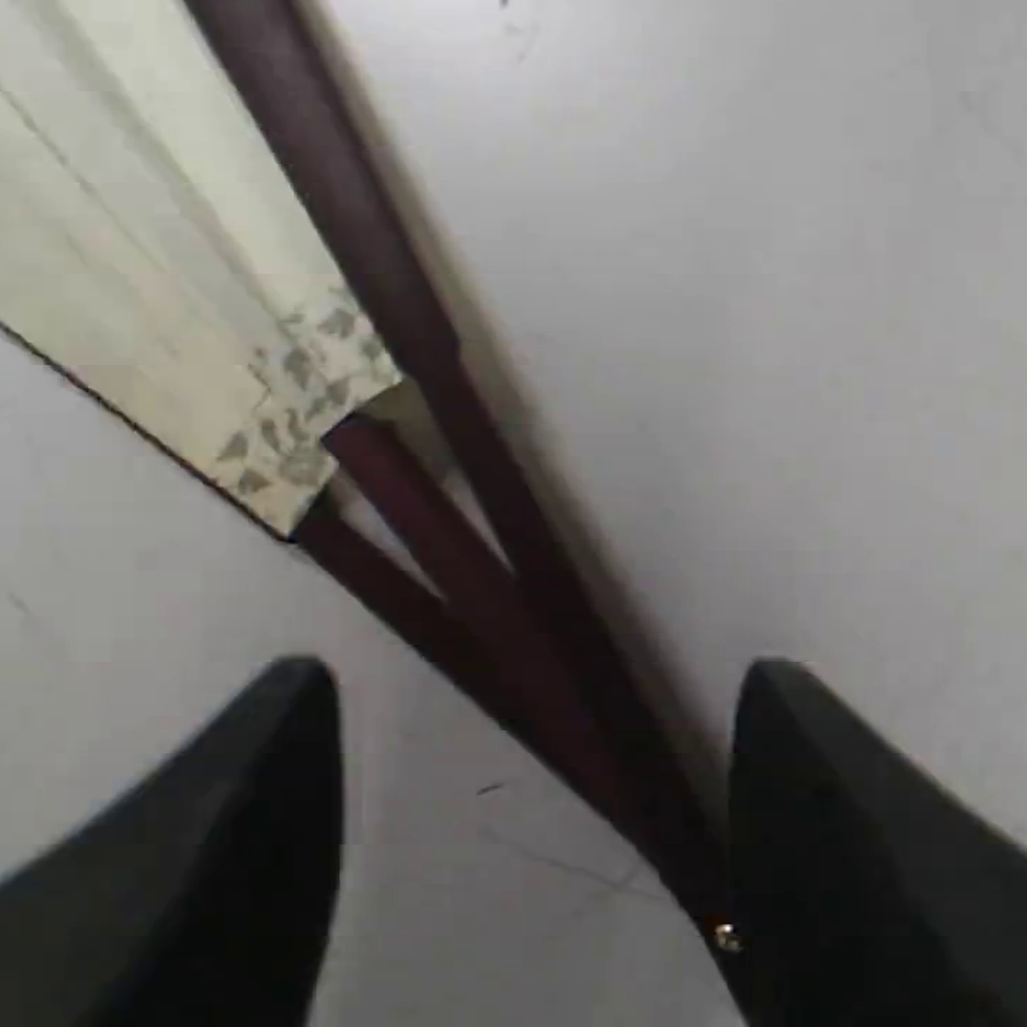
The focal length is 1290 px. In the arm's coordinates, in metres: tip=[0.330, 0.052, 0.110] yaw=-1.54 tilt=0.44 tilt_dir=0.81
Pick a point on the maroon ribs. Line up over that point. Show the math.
Maroon ribs: at (464, 598)
Spot straight below the gripper: (736, 584)
Error right in the picture ≈ -0.051 m
Error up in the picture ≈ -0.004 m
Picture right, in the arm's axes = (cos(yaw), sin(yaw)) = (cos(-1.54), sin(-1.54)) = (0.031, -1.000)
Picture up, in the arm's axes = (-sin(yaw), cos(yaw)) = (1.000, 0.031)
Move = error right × picture right + error up × picture up = -0.051 × (0.031, -1.000) + (-0.004) × (1.000, 0.031) = (-0.006, 0.051) m
Target = tip + move = (0.330, 0.052) + (-0.006, 0.051) = (0.324, 0.103) m
Distance to move = √((-0.006)² + 0.051²) = 0.051 m
Already lined up (within 0.02 m)? 0.051 ≥ 0.02, so no
